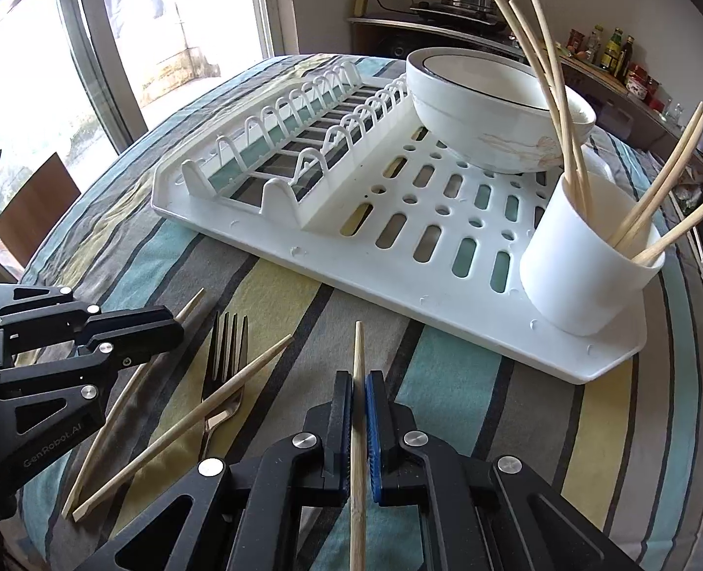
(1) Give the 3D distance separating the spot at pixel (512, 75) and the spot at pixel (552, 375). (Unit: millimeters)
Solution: approx 251 mm
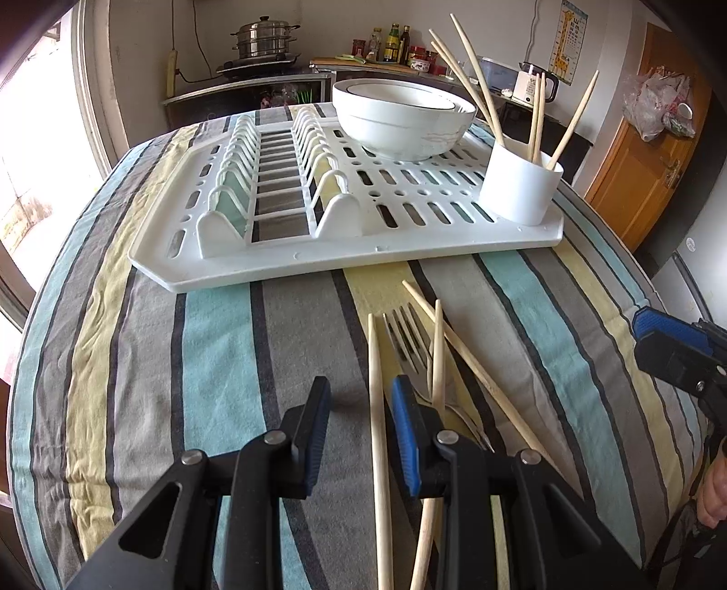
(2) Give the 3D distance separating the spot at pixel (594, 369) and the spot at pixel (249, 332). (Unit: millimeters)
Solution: approx 233 mm
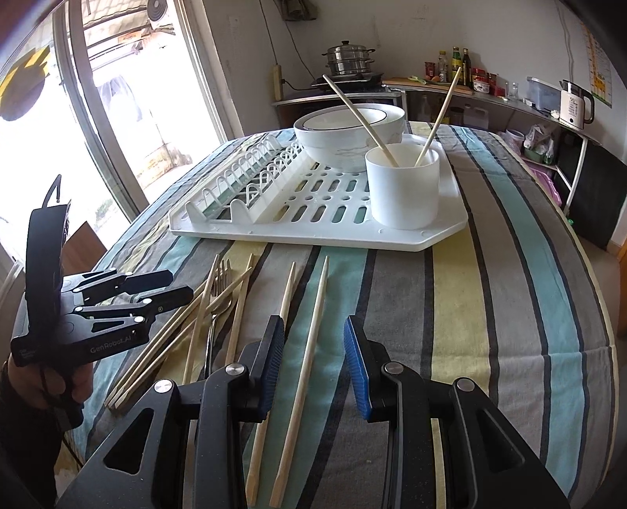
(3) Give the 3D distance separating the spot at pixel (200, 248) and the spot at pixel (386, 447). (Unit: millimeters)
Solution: approx 272 mm
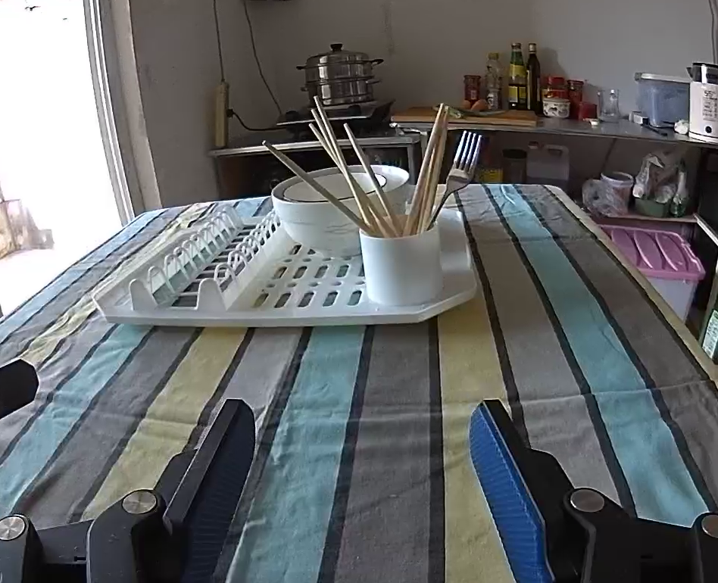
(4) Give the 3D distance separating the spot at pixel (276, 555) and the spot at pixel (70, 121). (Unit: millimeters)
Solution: approx 1538 mm
